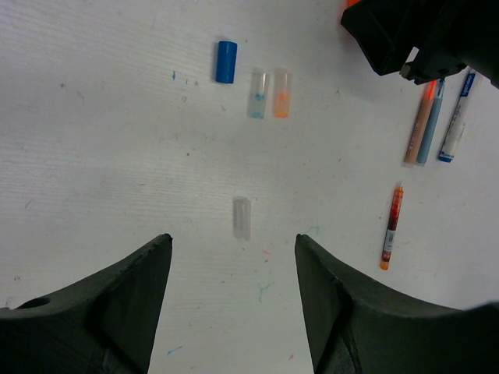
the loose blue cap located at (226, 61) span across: 16 millimeters
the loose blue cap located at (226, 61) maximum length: 32 millimeters
